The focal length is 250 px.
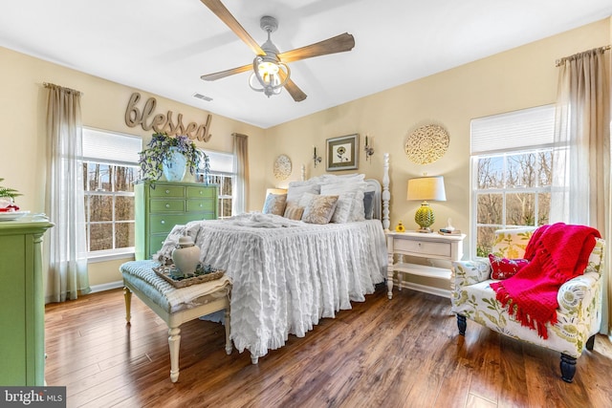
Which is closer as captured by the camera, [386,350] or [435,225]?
[386,350]

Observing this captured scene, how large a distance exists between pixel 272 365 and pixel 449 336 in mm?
1523

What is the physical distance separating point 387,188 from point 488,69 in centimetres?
171

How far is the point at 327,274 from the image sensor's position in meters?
2.41

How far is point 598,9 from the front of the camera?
2.12 metres

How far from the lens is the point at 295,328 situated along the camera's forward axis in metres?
2.09

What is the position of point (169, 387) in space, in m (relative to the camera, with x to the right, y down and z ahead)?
(-0.84, 1.13, 1.55)

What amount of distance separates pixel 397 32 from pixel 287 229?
7.02 feet

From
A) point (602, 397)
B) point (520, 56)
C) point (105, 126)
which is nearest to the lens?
point (602, 397)

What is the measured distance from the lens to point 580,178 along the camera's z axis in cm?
223

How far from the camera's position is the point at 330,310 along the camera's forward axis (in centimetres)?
243

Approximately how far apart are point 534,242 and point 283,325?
7.29ft

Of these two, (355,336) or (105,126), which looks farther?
(105,126)

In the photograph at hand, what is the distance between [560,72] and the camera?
7.83ft

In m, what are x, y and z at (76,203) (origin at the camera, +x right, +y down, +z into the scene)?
(-2.72, -0.01, 3.00)

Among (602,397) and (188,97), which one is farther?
(188,97)

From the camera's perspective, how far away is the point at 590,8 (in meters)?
2.12

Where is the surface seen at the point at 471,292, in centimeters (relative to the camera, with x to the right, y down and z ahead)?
(134, 72, 204)

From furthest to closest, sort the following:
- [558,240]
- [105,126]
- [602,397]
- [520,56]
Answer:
[105,126] > [520,56] > [558,240] > [602,397]

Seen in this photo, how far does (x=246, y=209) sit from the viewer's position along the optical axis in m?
4.73

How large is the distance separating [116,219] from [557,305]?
468 centimetres

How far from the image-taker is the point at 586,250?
1873 millimetres

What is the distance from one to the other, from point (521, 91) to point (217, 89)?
3.62 m
